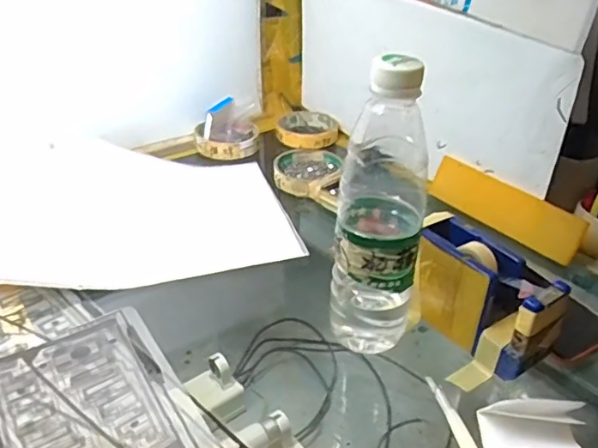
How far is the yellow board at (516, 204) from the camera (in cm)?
62.2
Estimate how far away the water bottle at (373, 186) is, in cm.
41.1
